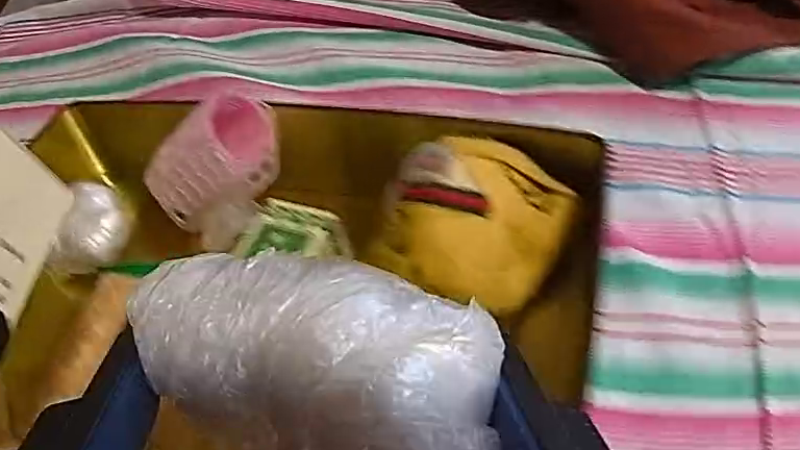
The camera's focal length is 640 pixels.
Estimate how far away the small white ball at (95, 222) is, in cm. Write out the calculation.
Actual size ≈ 4.3 cm
Opposite edges: (81, 274), (107, 184)
Apparent size = √((107 − 81)² + (274 − 184)²) = 94 px
Depth = focal length × actual size ÷ apparent size = 640 × 4.3 ÷ 94 = 29.3 cm
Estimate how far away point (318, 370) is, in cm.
9.3
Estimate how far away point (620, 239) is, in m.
0.241
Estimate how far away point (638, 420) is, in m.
0.185
